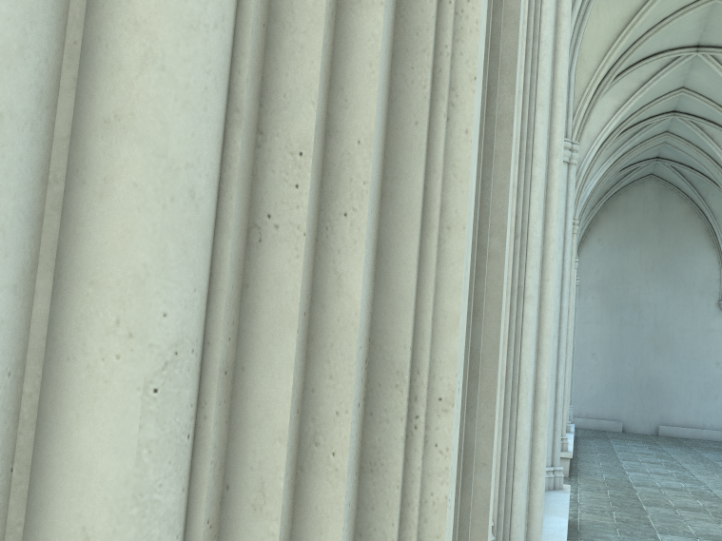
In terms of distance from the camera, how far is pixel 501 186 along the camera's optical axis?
1189mm

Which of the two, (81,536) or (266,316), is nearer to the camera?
(81,536)

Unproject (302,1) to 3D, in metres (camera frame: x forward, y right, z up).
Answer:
(0.73, -0.05, 0.23)

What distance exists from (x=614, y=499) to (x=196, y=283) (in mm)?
11153

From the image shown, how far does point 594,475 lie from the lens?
1331cm

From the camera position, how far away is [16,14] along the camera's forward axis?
608 millimetres

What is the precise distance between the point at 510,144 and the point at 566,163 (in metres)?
8.19

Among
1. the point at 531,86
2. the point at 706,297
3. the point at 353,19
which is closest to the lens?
the point at 353,19

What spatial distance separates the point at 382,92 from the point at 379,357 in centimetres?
24

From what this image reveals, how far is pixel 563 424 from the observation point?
13245mm

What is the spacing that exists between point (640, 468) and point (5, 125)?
15.8 meters

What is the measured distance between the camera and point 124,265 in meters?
0.64

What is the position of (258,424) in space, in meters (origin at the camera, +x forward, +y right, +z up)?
(0.70, -0.08, -0.13)

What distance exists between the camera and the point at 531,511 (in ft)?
14.4

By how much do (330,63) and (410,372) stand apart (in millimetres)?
285

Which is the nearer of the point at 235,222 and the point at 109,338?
the point at 109,338

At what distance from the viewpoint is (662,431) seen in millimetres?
24529

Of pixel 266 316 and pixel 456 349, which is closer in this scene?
pixel 266 316

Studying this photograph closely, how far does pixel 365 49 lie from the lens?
0.75 meters

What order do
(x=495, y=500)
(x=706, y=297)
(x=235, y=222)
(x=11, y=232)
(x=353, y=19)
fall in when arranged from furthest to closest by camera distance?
1. (x=706, y=297)
2. (x=495, y=500)
3. (x=353, y=19)
4. (x=235, y=222)
5. (x=11, y=232)

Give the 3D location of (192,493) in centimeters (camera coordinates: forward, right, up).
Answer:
(67, -13, -18)

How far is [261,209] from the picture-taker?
2.36 ft

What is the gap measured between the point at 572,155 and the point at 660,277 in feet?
57.4
